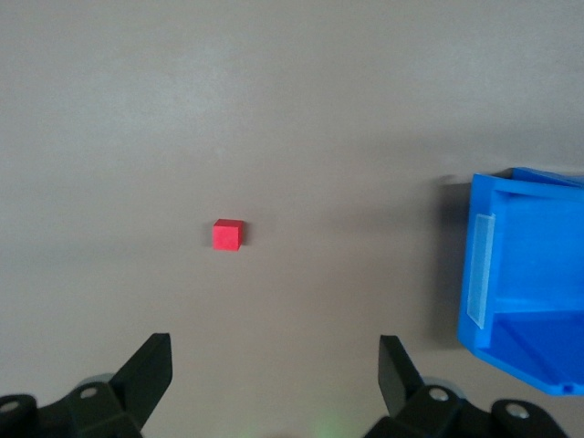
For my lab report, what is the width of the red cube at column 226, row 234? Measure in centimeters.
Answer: Close to 4.1 centimeters.
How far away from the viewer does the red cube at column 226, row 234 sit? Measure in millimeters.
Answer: Roughly 478 millimeters.
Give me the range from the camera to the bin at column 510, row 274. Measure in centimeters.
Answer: 51.4 centimeters.
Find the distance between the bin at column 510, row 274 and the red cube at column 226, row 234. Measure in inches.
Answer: That's roughly 16.3 inches.
